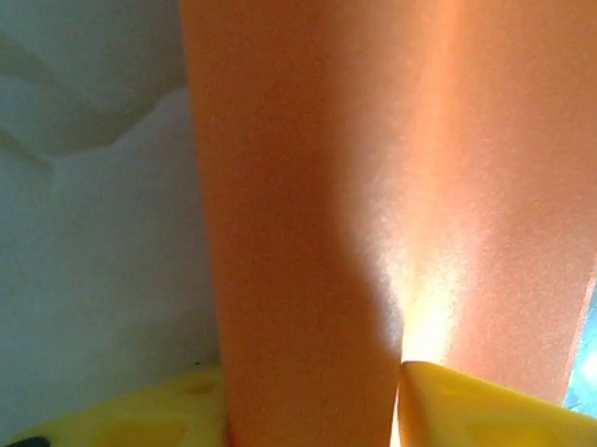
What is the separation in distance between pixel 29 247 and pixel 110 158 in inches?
0.64

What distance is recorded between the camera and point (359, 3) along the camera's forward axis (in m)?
0.06

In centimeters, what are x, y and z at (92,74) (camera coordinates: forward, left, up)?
(6.4, 2.5, 1.8)

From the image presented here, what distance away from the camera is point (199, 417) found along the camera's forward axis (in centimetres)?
7.2

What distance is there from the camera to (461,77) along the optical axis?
7.7cm

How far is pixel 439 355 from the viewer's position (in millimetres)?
103

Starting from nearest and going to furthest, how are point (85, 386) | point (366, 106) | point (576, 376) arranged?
point (366, 106)
point (85, 386)
point (576, 376)

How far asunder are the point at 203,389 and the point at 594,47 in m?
0.08

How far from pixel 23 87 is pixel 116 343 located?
4.0cm

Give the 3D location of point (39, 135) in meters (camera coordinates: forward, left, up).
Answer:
(0.065, 0.031, 0.011)

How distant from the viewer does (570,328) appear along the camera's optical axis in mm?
116

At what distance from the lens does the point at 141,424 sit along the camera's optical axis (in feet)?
0.24

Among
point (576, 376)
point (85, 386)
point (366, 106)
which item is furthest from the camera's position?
point (576, 376)

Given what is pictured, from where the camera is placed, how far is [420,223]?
0.275 ft

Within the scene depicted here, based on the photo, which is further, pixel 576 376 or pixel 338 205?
pixel 576 376

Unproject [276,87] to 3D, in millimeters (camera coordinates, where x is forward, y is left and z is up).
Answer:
(59, 2, 15)

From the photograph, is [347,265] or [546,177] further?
[546,177]

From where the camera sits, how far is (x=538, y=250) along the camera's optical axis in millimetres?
100

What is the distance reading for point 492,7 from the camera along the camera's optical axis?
0.240 ft

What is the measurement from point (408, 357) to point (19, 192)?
0.07 m

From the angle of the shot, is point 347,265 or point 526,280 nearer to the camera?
point 347,265
